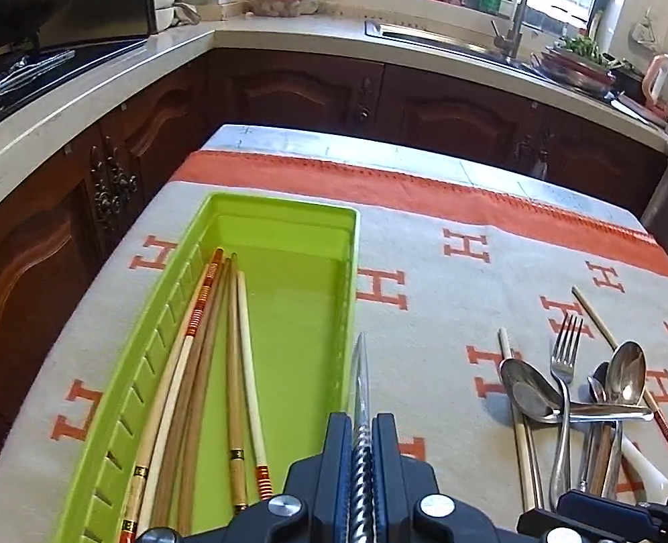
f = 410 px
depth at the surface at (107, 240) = 505 mm
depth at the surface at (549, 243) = 416 mm
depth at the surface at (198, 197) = 390 mm
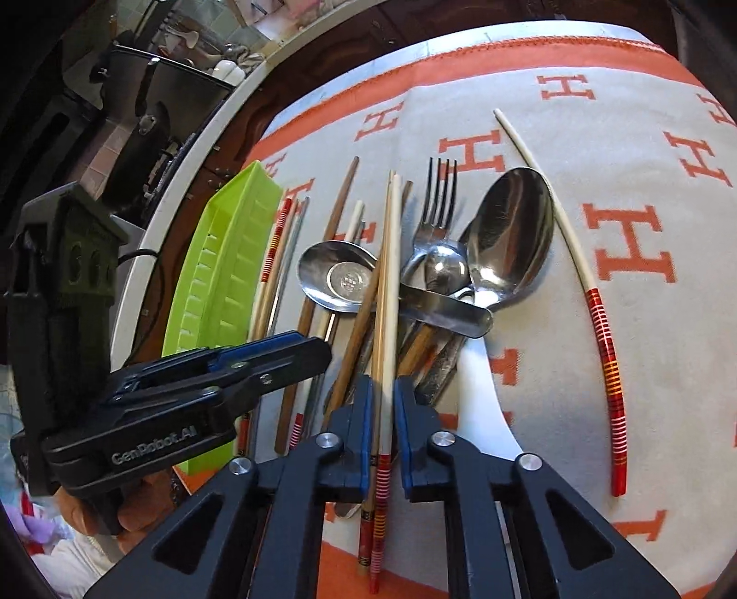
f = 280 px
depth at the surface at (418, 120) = 183 mm
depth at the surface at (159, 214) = 362 mm
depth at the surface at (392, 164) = 180 mm
